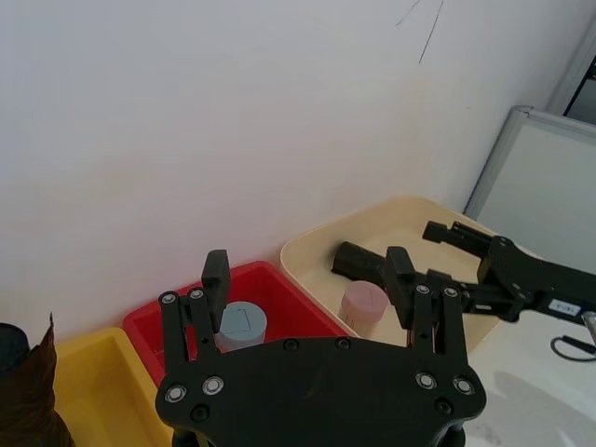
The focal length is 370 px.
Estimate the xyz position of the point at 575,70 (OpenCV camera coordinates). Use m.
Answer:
(0.726, -0.412, 0.952)

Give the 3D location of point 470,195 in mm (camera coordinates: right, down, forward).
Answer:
(441, -84, 938)

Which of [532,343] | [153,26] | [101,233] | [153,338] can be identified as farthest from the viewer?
[532,343]

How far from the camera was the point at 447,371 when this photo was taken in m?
0.10

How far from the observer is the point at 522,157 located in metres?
0.83

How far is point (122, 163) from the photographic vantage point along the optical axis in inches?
11.71

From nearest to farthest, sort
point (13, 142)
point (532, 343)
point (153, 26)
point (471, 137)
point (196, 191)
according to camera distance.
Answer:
point (13, 142), point (153, 26), point (196, 191), point (532, 343), point (471, 137)

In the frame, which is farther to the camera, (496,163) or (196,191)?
(496,163)

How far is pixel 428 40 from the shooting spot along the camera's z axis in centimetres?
48.7

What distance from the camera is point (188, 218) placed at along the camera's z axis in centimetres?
37.1

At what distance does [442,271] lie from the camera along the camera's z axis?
61.8 centimetres

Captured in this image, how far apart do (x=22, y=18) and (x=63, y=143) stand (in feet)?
0.26

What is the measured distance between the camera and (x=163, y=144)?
31.3 cm

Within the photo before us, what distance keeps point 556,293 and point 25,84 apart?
0.43 m

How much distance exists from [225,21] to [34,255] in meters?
0.24

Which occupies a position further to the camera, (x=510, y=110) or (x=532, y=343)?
(x=510, y=110)

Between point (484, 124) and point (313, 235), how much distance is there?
50.1cm

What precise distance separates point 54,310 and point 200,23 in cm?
27.3

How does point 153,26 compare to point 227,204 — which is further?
point 227,204

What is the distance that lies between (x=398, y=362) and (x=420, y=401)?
0.01m

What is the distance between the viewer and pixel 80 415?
34.4cm

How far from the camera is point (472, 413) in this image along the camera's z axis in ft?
0.31

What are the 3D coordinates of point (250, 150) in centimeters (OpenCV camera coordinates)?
(-5.0, -8.0, 38.0)
